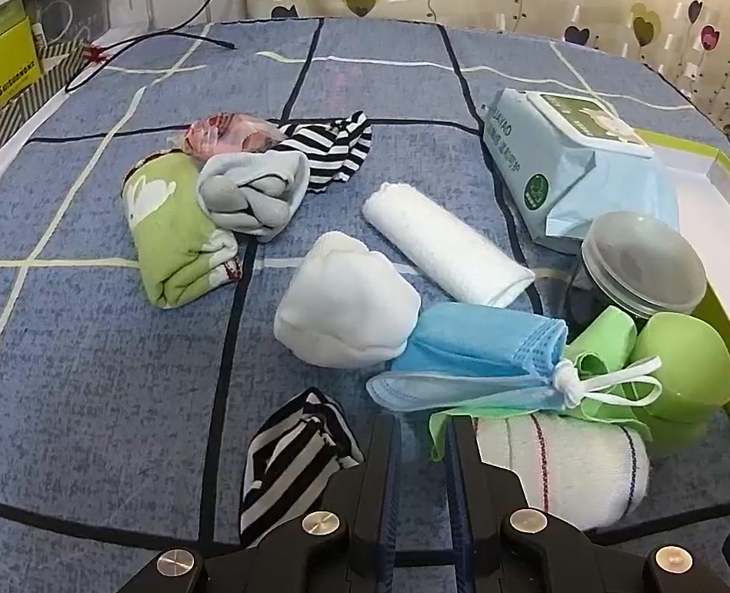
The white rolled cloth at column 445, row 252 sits 25 cm from the camera.
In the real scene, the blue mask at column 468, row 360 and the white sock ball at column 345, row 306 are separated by 6 cm, point to point.
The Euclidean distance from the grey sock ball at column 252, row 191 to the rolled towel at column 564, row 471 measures 19 cm.
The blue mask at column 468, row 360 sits 17 cm from the camera.
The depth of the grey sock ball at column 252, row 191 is 23 cm.
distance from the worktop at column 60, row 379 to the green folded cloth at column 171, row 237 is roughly 10 cm
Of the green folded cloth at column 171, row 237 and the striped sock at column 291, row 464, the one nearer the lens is the striped sock.
